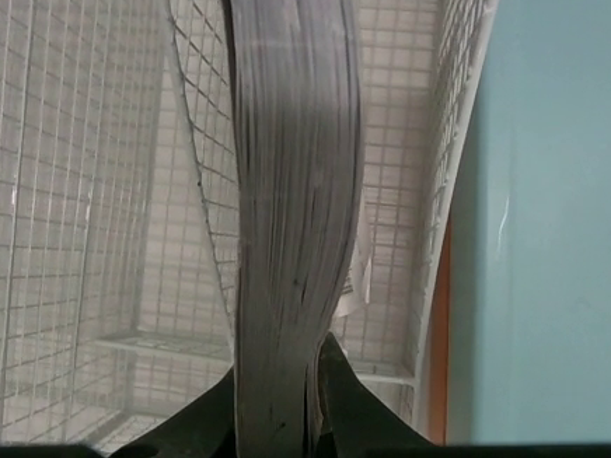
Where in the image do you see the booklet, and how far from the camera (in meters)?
(286,184), 0.065 meters

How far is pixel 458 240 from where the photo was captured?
9.12 inches

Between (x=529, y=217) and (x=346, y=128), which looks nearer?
(x=346, y=128)

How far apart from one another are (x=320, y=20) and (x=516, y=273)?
0.556 ft

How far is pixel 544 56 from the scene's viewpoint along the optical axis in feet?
0.69

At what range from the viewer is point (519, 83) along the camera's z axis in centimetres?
20.9

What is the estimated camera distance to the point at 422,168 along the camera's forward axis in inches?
14.04

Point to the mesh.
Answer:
[6,184]

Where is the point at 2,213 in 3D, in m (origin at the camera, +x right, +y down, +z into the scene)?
(-0.212, -0.010, 0.391)

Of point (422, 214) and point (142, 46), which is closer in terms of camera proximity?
point (422, 214)

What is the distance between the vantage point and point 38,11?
39.5 cm

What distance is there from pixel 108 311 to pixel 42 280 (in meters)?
0.05

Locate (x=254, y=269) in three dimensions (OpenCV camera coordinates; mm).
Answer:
(-6, 5, 67)

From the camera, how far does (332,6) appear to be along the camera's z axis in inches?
2.46

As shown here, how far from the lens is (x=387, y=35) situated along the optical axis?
36.4 cm

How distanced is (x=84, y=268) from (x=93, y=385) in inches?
3.20

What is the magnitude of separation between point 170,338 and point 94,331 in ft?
0.18

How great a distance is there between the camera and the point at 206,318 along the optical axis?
36.9 cm

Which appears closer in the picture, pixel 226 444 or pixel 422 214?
pixel 226 444
